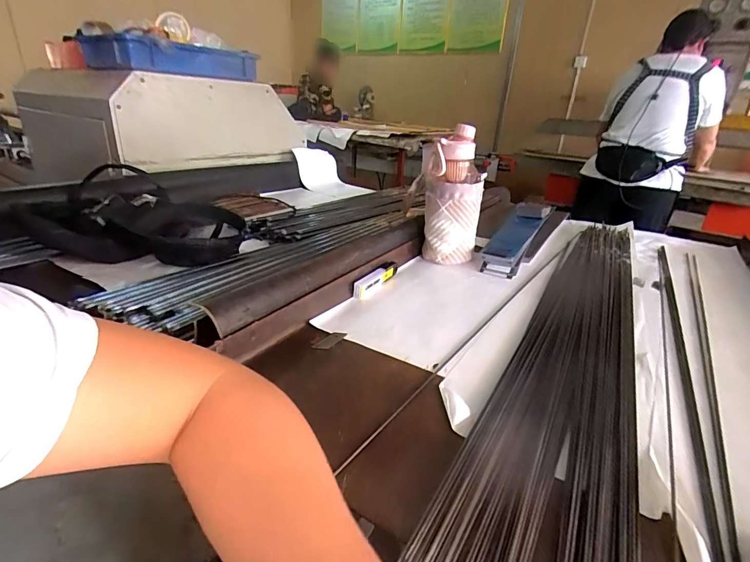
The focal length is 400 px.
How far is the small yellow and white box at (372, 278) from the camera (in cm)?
66.7
